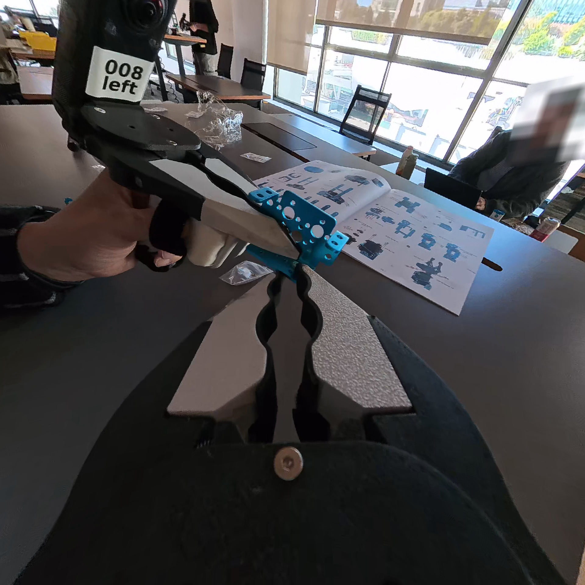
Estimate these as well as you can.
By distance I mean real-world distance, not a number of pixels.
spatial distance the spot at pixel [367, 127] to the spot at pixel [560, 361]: 2865 mm
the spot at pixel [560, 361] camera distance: 262 mm
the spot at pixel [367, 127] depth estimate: 2484 mm
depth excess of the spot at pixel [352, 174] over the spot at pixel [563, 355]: 269 mm
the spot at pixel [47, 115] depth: 623 mm
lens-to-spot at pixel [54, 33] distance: 3013 mm
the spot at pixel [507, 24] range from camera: 2275 mm
